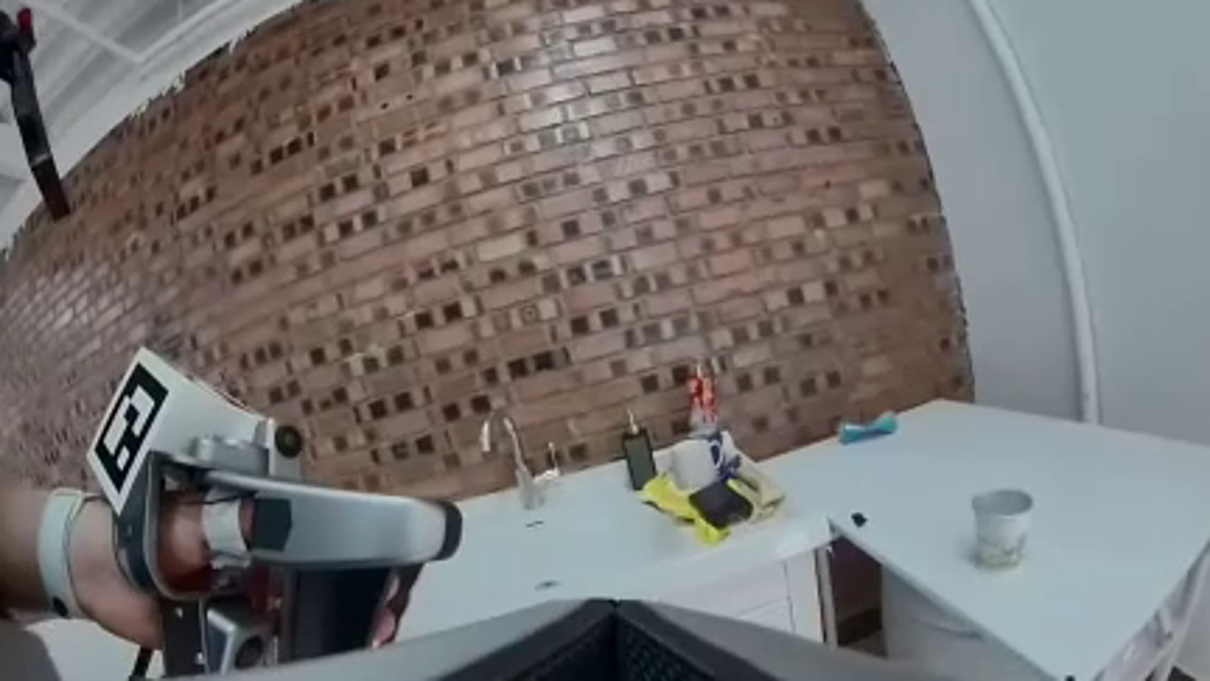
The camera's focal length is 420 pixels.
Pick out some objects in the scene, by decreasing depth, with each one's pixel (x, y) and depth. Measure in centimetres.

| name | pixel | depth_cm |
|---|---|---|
| dark bottle | [637, 449] | 95.5 |
| white cup | [693, 469] | 89.8 |

